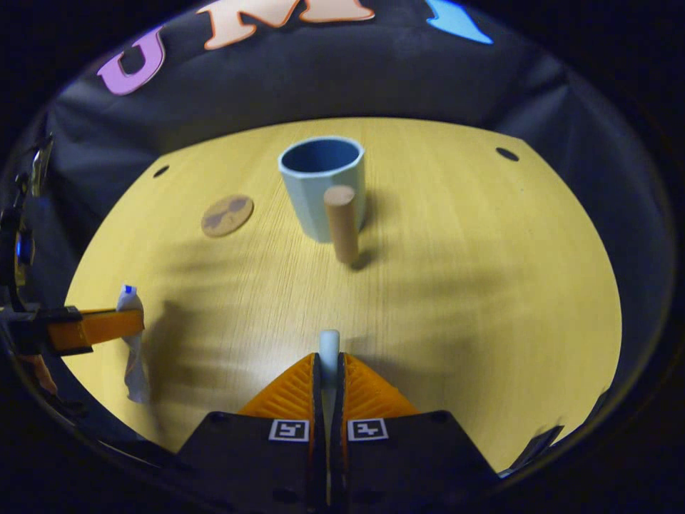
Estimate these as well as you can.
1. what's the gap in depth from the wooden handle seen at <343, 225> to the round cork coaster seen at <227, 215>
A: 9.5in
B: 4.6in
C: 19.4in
B
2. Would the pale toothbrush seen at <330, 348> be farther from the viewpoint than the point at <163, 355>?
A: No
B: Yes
A
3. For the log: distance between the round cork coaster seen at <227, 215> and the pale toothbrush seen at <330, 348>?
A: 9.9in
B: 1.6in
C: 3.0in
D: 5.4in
A
